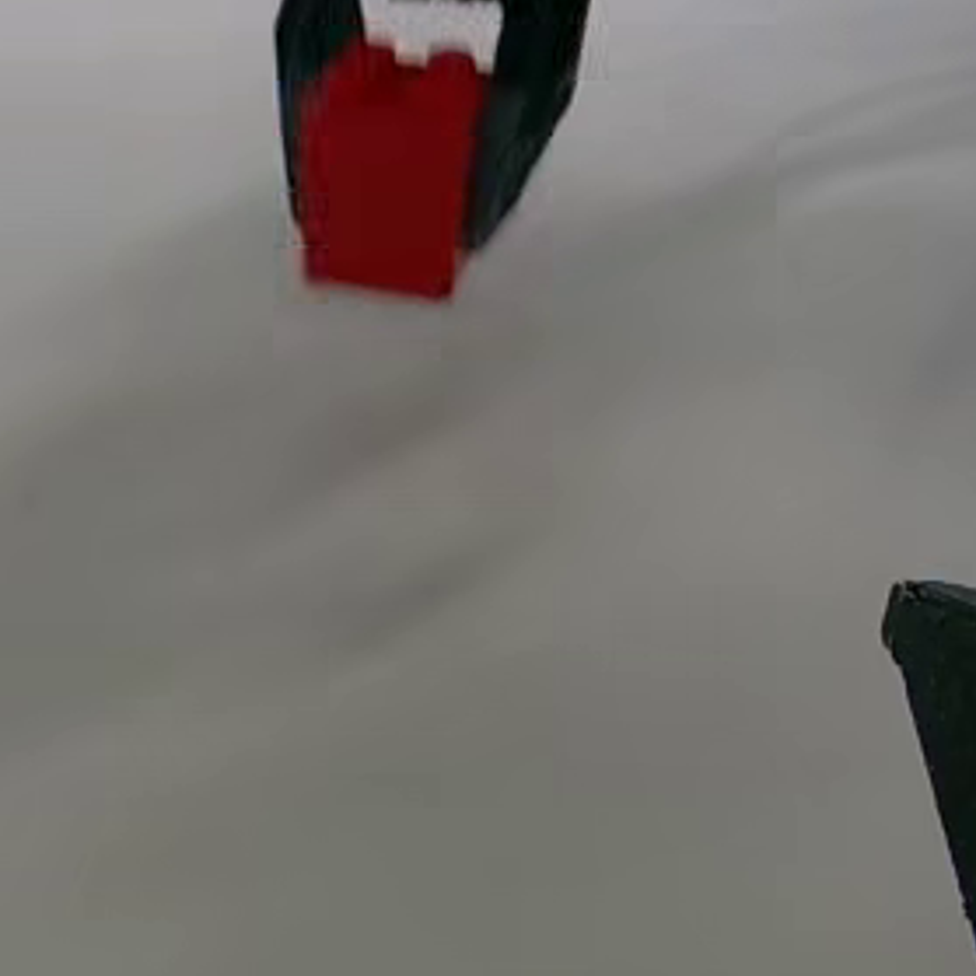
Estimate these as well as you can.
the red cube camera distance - 26 cm.
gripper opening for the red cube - 3 cm.
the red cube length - 5 cm.
